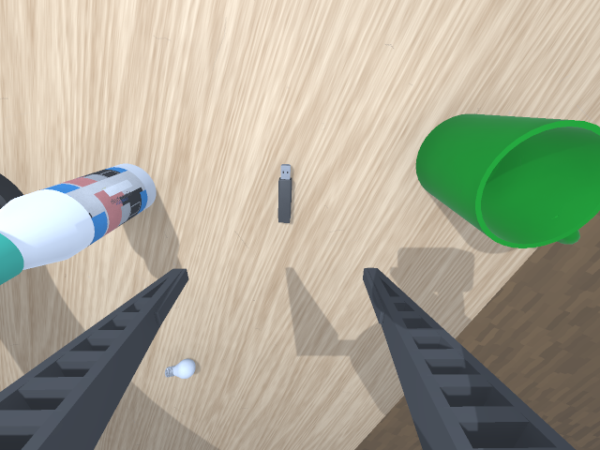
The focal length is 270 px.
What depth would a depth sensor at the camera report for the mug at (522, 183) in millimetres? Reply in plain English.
Depth: 199 mm.
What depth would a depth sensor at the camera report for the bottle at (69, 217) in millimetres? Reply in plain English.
Depth: 160 mm.
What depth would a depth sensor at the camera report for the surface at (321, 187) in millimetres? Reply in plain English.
Depth: 243 mm.
